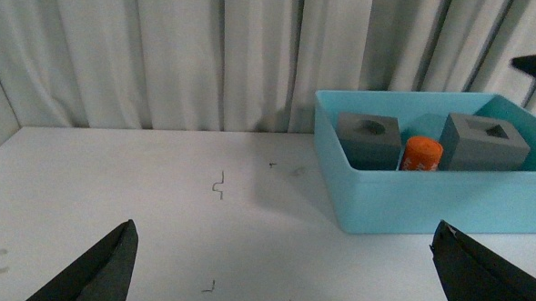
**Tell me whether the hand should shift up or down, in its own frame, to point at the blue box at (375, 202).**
down

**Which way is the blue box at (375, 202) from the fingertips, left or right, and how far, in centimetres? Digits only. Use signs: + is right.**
+14.5

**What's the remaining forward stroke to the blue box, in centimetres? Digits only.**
25.9

